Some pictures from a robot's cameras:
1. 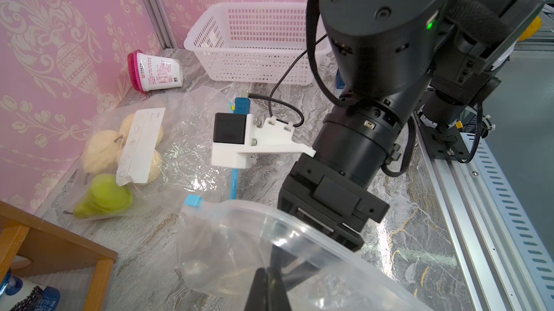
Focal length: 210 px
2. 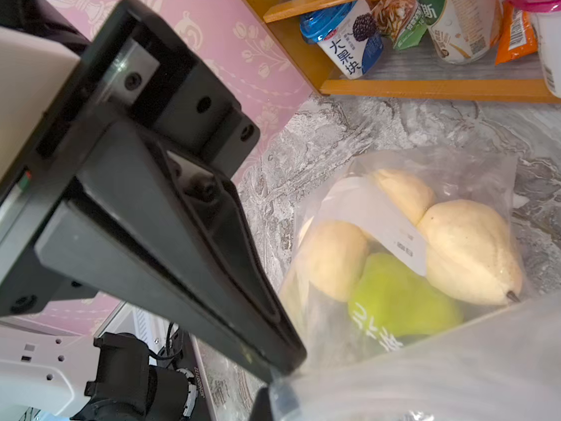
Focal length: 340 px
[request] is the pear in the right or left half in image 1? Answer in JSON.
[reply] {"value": "left"}
